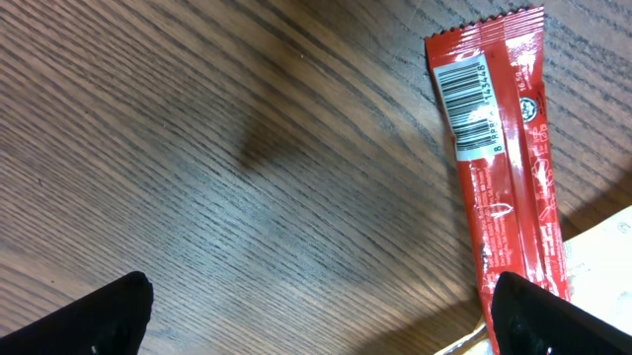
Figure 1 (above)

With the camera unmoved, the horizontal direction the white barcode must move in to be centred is left.
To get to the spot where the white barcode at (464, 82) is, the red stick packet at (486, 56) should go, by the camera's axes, 0.6 cm to the left, 0.8 cm down and 0.3 cm forward.
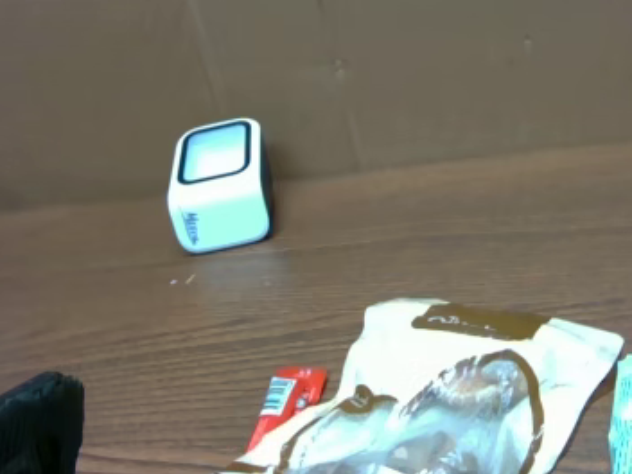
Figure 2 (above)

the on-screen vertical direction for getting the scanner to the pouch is down
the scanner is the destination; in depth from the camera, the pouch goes farther
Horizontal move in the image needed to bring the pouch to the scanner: left.
